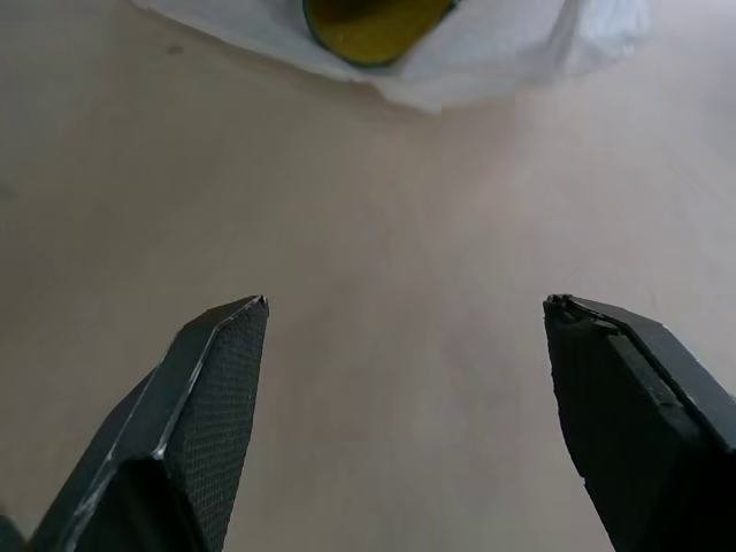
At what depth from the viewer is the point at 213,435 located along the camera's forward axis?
6.8cm

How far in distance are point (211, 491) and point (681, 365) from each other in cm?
7.1

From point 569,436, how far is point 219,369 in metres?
0.065

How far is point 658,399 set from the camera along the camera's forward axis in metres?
0.062

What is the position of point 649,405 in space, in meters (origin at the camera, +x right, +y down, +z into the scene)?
(0.040, 0.018, 0.063)

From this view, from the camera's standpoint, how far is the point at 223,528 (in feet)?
0.228

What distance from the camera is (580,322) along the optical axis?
85 millimetres

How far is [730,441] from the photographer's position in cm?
5.5

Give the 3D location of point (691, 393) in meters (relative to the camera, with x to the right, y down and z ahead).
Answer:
(0.045, 0.016, 0.061)

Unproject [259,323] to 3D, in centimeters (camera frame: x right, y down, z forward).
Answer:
(-2.2, 1.0, 9.7)

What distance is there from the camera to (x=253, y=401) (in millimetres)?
90

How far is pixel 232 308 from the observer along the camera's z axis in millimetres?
87

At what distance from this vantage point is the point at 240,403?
3.22 inches

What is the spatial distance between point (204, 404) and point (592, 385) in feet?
0.209

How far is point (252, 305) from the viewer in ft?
0.302
